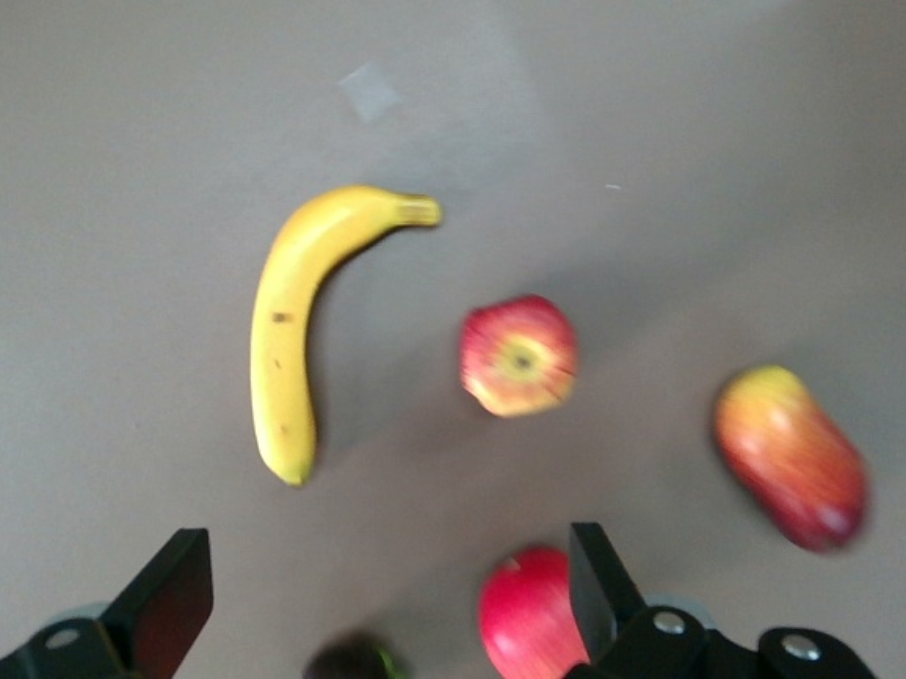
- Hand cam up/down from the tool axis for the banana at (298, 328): Up.
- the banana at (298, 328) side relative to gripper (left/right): Left.
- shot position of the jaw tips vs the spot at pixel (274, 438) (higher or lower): Lower.
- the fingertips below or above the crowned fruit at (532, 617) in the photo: Above.
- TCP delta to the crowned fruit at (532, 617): 6.5 centimeters to the right, 12.4 centimeters down and 16.3 centimeters forward.
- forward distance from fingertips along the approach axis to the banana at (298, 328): 18.4 centimeters.
